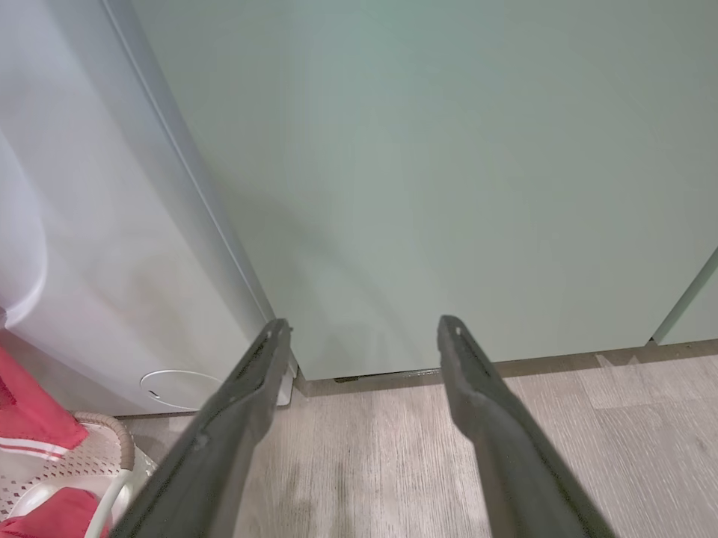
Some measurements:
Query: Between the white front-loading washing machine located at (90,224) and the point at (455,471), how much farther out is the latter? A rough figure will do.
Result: Looks like 18 centimetres.
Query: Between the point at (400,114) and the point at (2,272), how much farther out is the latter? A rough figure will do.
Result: Looks like 10 centimetres.
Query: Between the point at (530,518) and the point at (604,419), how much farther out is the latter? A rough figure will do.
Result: Looks like 41 centimetres.
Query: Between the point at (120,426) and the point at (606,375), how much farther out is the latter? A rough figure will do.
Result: Looks like 14 centimetres.
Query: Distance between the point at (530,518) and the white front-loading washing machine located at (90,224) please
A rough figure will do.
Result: My estimate is 31 centimetres.
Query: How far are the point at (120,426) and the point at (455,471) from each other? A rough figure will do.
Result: Roughly 38 centimetres.
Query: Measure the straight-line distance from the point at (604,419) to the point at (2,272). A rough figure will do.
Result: About 69 centimetres apart.
